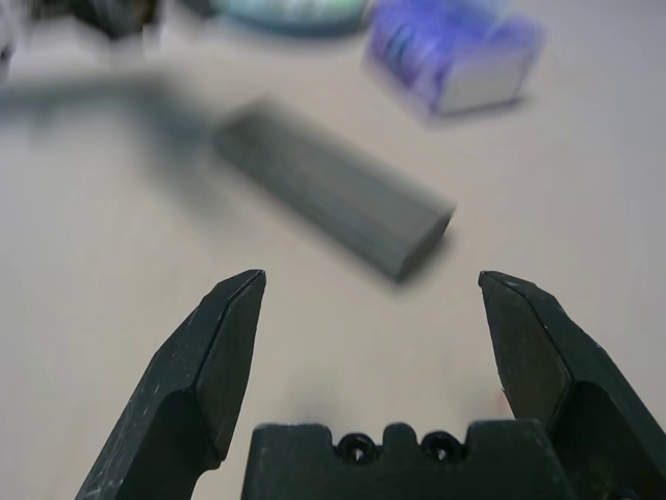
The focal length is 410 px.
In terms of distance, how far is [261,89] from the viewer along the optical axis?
0.34m

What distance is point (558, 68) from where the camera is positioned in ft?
1.45

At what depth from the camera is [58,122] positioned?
27.7 centimetres

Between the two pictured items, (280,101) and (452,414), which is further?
(280,101)

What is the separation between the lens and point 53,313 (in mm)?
186

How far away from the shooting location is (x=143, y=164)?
0.26 metres

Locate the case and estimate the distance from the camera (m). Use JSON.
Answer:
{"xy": [333, 188], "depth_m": 0.229}

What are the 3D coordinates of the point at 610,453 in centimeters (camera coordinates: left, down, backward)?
(-4.8, 3.5, -6.9)

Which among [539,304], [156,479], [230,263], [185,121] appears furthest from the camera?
[185,121]

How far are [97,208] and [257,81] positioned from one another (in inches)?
7.07

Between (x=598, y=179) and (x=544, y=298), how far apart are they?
0.900ft

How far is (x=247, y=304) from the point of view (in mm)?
109

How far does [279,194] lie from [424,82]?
0.569 ft

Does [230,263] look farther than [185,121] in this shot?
No

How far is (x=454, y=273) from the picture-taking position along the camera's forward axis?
0.23 meters

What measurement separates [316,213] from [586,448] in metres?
0.18

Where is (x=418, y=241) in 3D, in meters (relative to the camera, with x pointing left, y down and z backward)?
(-0.046, -0.004, -0.213)

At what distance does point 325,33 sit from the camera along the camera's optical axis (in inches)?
16.83
